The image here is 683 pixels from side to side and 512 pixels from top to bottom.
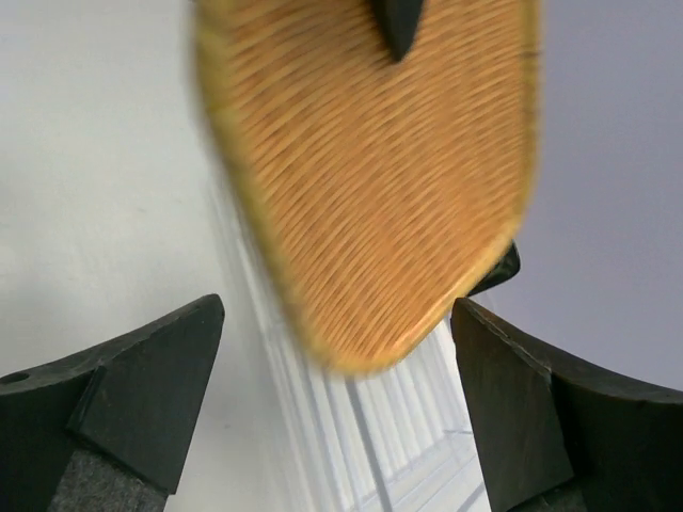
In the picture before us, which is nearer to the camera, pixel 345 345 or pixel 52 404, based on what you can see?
pixel 52 404

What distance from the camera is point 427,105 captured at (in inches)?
7.80

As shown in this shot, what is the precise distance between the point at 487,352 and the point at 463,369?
0.083 ft

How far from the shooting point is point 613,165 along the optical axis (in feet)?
1.709

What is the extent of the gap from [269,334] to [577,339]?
427mm

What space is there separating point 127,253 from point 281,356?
6.84 inches

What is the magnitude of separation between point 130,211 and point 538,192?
50.4 cm

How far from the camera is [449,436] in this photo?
56.8cm

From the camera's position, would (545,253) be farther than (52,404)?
Yes

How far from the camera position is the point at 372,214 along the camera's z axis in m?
0.189

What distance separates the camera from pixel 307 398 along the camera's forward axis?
42.8 cm

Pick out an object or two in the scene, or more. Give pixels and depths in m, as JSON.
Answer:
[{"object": "plate", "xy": [374, 160], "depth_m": 0.183}]

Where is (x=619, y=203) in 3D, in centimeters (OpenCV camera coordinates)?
(33.9, -6.4, 52.3)

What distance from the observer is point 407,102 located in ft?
0.620

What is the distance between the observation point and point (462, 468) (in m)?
0.561

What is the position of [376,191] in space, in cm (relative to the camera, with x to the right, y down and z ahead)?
(1.2, -2.8, 18.7)

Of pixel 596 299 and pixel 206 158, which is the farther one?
pixel 596 299

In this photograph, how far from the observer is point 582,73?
1.725 ft
